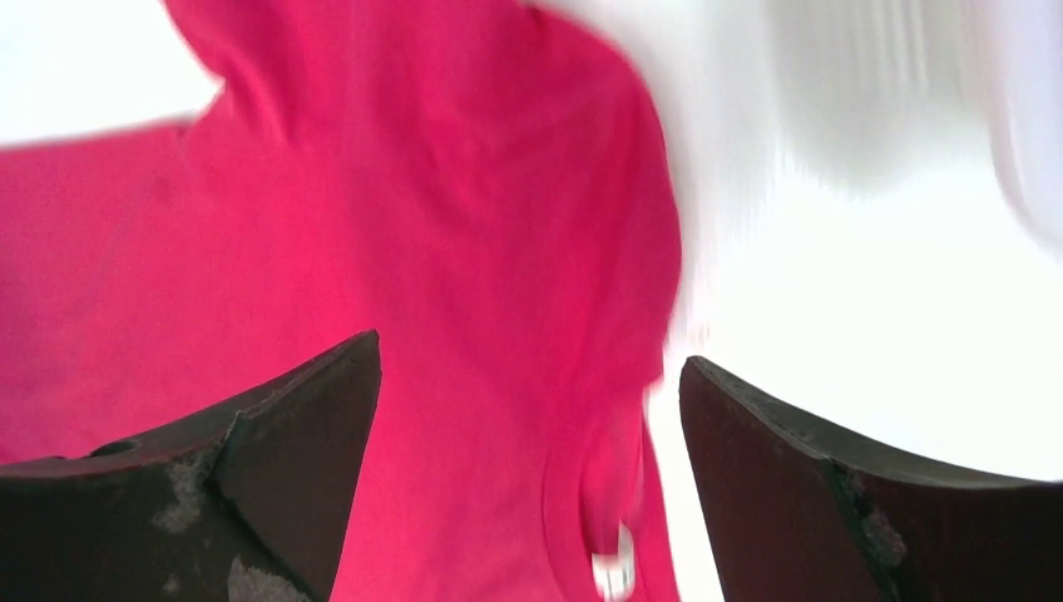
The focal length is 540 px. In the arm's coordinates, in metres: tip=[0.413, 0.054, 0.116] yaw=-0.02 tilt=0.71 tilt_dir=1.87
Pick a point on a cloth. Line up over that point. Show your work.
Cloth: at (411, 188)
Going straight down, the gripper lands at: (583, 296)
Gap right in the image: about -0.079 m
Gap up in the image: about 0.046 m
Image right, in the arm's axes = (cos(yaw), sin(yaw)) = (cos(-0.02), sin(-0.02)) = (1.000, -0.020)
Image up, in the arm's axes = (-sin(yaw), cos(yaw)) = (0.020, 1.000)
Move = gap right * image right + gap up * image up = -0.079 * (1.000, -0.020) + 0.046 * (0.020, 1.000) = (-0.078, 0.048) m
New position = tip + move = (0.413, 0.054) + (-0.078, 0.048) = (0.335, 0.102) m
Distance to move = sqrt((-0.078)^2 + 0.048^2) = 0.092 m
Lined up before the move (within 0.02 m)? 0.092 >= 0.02, so no
